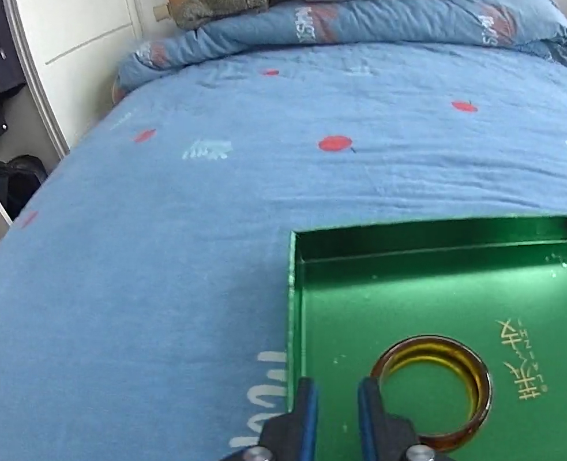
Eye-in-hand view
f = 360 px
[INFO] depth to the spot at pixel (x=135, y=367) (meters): 0.247
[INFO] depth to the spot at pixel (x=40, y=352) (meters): 0.284
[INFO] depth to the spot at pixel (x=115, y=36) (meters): 1.303
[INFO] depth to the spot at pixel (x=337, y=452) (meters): 0.171
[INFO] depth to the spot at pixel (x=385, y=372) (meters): 0.190
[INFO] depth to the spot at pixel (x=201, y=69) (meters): 0.958
